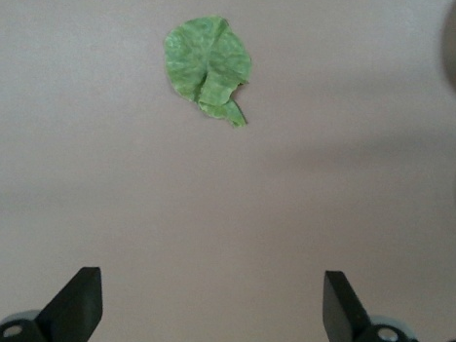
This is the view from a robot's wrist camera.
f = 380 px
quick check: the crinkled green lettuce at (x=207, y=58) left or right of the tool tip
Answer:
left
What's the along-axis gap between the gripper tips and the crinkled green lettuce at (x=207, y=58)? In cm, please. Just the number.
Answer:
33.6
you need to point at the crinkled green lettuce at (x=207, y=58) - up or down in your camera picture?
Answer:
up
